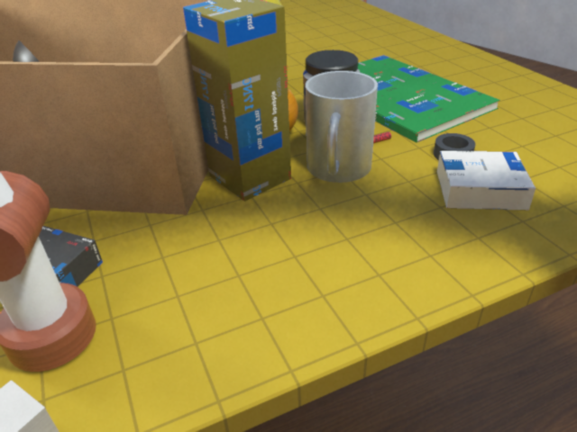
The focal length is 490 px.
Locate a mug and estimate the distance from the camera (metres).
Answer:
(348, 122), 0.544 metres

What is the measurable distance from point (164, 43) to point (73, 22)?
139 millimetres

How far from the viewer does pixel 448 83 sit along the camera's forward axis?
779 millimetres

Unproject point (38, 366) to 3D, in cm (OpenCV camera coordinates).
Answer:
(-19.4, 11.7, 38.3)

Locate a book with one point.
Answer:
(421, 99)

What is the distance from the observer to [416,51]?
0.938m

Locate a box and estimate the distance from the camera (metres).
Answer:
(242, 92), 0.493 metres

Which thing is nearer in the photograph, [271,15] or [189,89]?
[271,15]

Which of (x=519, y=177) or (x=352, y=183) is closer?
(x=519, y=177)

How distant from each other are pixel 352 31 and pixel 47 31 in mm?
598

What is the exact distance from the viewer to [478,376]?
136.7 cm

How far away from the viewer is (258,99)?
511 mm

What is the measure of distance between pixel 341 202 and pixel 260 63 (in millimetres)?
176

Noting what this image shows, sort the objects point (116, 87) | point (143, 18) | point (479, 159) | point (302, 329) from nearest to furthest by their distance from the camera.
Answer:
point (302, 329), point (116, 87), point (479, 159), point (143, 18)

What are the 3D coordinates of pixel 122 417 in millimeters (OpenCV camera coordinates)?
(-120, 146, 357)

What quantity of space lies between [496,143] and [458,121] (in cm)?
6.7

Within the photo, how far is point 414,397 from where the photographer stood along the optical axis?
1324 millimetres

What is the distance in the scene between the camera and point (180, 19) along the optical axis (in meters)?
0.715

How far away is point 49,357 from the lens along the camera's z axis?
0.381 meters

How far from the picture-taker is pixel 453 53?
92.3cm
